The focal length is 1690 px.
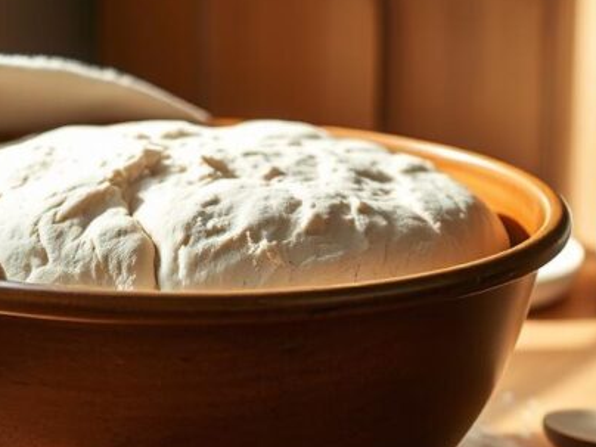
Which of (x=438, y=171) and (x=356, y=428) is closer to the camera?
(x=356, y=428)

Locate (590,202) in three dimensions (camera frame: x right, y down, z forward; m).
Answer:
(0.27, -0.02, 1.58)

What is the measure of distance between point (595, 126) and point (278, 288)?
749 millimetres

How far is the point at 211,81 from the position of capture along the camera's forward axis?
1.72 meters

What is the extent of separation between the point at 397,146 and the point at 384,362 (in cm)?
32

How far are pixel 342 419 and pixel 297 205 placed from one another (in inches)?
5.0

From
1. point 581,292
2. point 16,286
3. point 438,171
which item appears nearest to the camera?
point 16,286

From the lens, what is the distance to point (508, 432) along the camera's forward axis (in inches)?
47.1

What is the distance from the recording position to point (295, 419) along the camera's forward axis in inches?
34.3

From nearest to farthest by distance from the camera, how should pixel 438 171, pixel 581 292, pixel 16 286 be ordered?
pixel 16 286, pixel 438 171, pixel 581 292

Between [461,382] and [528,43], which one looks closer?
[461,382]

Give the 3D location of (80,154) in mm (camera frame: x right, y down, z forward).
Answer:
(-131, -42, 1013)

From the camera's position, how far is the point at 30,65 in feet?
3.86

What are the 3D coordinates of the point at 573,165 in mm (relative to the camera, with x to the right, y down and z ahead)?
(250, -53, 1581)

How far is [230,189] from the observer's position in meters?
0.95

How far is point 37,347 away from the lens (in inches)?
33.2

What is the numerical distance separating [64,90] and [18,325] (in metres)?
0.38

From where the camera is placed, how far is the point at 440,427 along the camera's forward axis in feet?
3.08

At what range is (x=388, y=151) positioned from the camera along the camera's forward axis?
111cm

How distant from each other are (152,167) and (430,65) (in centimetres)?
67

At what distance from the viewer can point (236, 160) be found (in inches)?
40.1

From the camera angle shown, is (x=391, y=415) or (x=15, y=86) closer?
(x=391, y=415)

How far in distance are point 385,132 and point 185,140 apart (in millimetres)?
630
